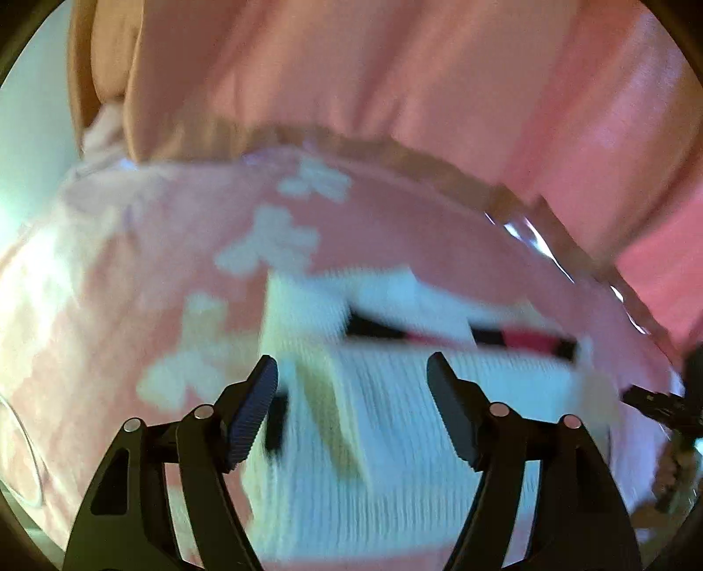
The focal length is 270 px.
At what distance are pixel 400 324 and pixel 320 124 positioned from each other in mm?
288

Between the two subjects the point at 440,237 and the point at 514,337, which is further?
the point at 440,237

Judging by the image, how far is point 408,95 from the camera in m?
0.29

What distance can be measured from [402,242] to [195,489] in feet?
1.10

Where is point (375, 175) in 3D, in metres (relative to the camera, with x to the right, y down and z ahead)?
(0.041, -0.179, 0.412)

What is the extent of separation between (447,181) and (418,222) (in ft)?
0.37

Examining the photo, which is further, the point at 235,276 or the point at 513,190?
the point at 513,190

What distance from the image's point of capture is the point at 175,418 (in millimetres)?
153

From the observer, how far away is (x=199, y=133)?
0.29 meters

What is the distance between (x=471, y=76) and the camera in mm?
251

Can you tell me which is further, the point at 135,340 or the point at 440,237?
the point at 440,237

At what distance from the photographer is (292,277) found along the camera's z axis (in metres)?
0.26

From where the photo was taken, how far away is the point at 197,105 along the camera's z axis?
25.8 centimetres

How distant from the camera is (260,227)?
0.29 m

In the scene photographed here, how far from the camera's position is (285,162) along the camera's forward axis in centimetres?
37.8

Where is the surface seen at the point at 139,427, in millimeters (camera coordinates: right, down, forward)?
(-70, 47, 60)

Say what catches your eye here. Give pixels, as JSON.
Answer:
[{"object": "pink blanket", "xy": [110, 286]}]

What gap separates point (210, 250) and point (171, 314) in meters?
0.08
